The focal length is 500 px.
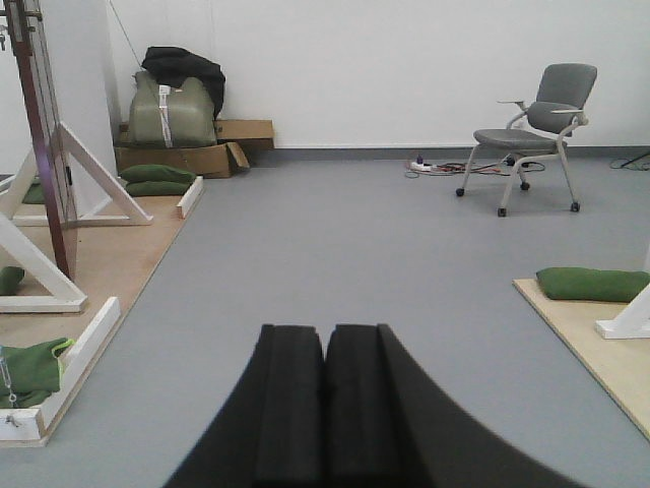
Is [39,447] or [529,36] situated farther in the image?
[529,36]

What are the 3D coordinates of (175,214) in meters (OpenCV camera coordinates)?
(-0.871, -0.077, 2.925)

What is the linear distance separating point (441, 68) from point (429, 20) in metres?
0.37

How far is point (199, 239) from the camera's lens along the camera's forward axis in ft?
8.53

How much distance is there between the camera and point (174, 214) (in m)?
2.92

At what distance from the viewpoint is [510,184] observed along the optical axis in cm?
292.0

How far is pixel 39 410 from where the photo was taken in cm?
127.9

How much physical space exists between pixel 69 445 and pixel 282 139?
3220mm

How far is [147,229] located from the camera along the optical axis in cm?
269.8

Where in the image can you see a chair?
[534,132]

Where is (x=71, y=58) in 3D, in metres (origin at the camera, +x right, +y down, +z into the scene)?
(-1.334, -0.888, 2.665)

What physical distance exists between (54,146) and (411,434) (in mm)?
2351

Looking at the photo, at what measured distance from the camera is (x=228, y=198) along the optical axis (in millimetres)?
3248

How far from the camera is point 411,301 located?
2.00 m

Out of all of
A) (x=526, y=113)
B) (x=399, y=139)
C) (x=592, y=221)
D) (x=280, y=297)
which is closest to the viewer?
(x=280, y=297)

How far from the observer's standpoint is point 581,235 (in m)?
2.69

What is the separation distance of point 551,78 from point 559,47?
3.740ft

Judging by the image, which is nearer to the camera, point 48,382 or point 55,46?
point 48,382
